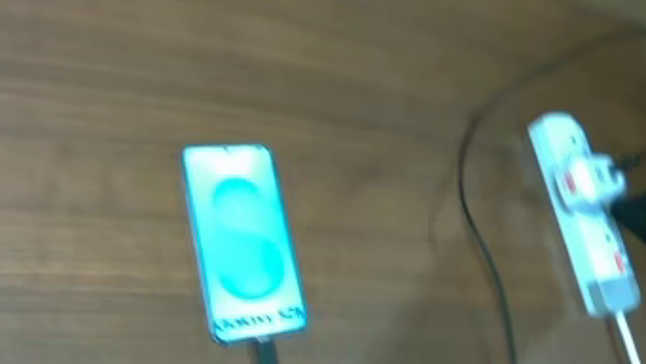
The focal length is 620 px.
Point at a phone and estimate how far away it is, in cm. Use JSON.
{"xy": [235, 200], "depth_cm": 45.3}
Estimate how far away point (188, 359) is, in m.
0.41
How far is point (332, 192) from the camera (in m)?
0.50
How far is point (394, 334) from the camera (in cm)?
48.2
